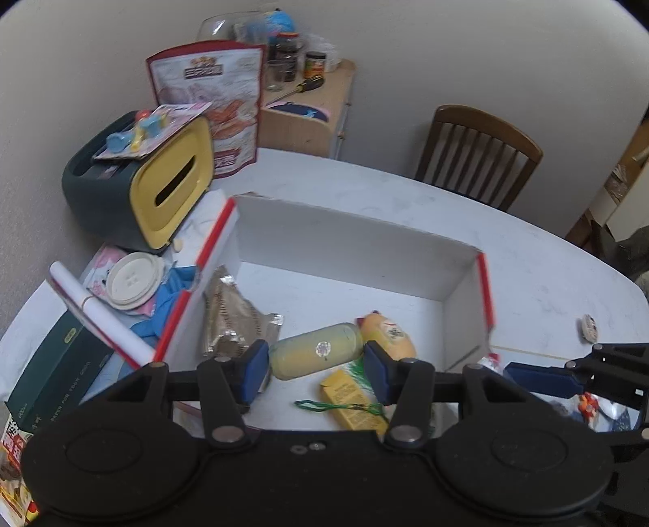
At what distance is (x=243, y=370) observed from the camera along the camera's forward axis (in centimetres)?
10.8

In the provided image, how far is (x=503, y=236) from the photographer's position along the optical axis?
1.621 feet

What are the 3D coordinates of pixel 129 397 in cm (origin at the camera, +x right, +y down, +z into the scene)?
(-5.9, 3.7, 7.5)

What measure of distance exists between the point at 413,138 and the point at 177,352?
115.8 cm

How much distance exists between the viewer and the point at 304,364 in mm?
141

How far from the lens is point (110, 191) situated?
0.866 ft

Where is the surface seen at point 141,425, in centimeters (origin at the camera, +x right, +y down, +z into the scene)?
(-4.2, 3.5, 5.6)

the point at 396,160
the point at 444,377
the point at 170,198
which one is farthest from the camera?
the point at 396,160

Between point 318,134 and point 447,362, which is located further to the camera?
point 318,134

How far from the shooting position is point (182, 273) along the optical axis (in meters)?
0.330

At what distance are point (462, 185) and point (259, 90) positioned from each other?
97.5cm

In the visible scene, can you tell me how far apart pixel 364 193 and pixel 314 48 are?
64.1cm

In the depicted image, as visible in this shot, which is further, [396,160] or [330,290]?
[396,160]

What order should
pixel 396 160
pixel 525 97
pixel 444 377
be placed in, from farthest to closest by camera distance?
pixel 396 160, pixel 525 97, pixel 444 377

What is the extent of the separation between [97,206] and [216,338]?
22.0 centimetres

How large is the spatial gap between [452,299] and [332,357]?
0.883 ft

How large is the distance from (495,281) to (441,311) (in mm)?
137

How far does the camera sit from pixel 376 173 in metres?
0.541

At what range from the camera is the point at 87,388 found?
25.5 cm

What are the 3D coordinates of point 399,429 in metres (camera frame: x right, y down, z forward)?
(0.018, 0.034, 0.061)

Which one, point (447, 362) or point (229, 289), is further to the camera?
point (447, 362)

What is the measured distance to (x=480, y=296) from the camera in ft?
0.926

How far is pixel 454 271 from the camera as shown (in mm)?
335
